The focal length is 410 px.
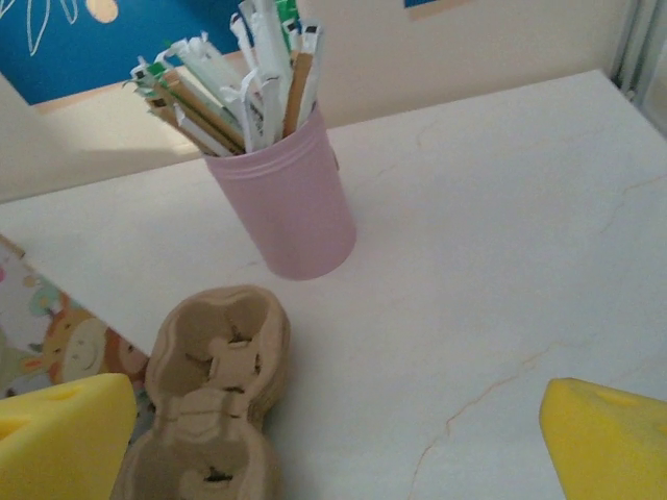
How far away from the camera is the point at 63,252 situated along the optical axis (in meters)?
0.56

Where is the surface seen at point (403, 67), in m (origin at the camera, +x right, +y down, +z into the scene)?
(0.095, -0.241, 0.538)

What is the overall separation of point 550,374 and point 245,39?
14.37 inches

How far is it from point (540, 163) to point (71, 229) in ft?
2.05

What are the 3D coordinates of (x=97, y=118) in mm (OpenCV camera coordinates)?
(-347, -196, 602)

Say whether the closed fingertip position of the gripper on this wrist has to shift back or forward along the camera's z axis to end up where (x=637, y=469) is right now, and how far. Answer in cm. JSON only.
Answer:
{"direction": "back", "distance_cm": 2.8}

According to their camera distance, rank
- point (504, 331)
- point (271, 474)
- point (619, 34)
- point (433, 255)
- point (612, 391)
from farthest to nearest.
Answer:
point (619, 34)
point (433, 255)
point (504, 331)
point (271, 474)
point (612, 391)

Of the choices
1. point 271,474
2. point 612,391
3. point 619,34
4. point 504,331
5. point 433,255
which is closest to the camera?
point 612,391

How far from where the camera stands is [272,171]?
318 millimetres

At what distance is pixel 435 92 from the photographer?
563 mm

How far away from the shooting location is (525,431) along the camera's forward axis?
28.1cm

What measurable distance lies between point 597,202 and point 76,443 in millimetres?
443

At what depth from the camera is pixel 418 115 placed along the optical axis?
55.2 cm

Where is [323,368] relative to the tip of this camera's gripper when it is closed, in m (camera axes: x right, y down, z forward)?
(-0.008, 0.067, 0.256)

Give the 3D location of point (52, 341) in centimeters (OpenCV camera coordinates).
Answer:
(-17.4, 5.7, 25.4)

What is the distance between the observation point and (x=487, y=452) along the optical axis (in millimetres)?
279

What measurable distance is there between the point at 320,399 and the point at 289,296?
0.368ft

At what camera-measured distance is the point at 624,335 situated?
1.002 ft

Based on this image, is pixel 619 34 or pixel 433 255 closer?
pixel 433 255

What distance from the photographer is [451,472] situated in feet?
0.91

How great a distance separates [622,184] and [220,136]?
379 mm

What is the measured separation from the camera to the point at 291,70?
328 millimetres

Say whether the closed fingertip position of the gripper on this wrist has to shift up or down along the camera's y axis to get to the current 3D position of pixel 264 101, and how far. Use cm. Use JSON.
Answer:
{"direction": "up", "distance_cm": 13.0}

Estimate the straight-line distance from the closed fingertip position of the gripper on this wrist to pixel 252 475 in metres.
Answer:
0.19

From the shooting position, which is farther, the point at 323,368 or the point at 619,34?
the point at 619,34

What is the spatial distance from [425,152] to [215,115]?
0.28m

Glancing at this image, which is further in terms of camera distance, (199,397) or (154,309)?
(154,309)
